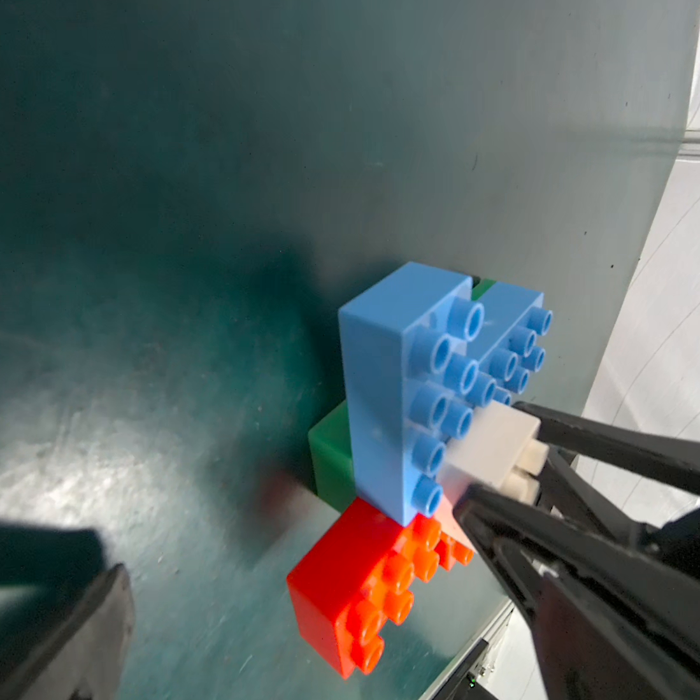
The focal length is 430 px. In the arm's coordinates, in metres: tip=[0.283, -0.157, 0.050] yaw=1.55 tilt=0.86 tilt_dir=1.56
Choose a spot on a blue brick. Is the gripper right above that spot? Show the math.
Blue brick: at (411, 321)
Where the gripper would land: (226, 511)
Error right in the image ~ 0.033 m
Error up in the image ~ 0.052 m
Image right, in the arm's axes = (cos(yaw), sin(yaw)) = (cos(1.55), sin(1.55)) = (0.021, 1.000)
Image up, in the arm's axes = (-sin(yaw), cos(yaw)) = (-1.000, 0.021)
Move = error right * image right + error up * image up = 0.033 * (0.021, 1.000) + 0.052 * (-1.000, 0.021) = (-0.051, 0.034) m
Goal = tip + move = (0.283, -0.157) + (-0.051, 0.034) = (0.232, -0.123) m
Distance to move = sqrt((-0.051)**2 + 0.034**2) = 0.061 m
Lined up (within 0.02 m)? 0.061 >= 0.02, so no
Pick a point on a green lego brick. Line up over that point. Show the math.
Green lego brick: at (330, 433)
Where the gripper would land: (226, 511)
Error right in the image ~ 0.037 m
Error up in the image ~ 0.008 m
Image right, in the arm's axes = (cos(yaw), sin(yaw)) = (cos(1.55), sin(1.55)) = (0.021, 1.000)
Image up, in the arm's axes = (-sin(yaw), cos(yaw)) = (-1.000, 0.021)
Move = error right * image right + error up * image up = 0.037 * (0.021, 1.000) + 0.008 * (-1.000, 0.021) = (-0.007, 0.037) m
Goal = tip + move = (0.283, -0.157) + (-0.007, 0.037) = (0.276, -0.120) m
Distance to move = sqrt((-0.007)**2 + 0.037**2) = 0.038 m
Lined up already (within 0.02 m)? 0.038 >= 0.02, so no
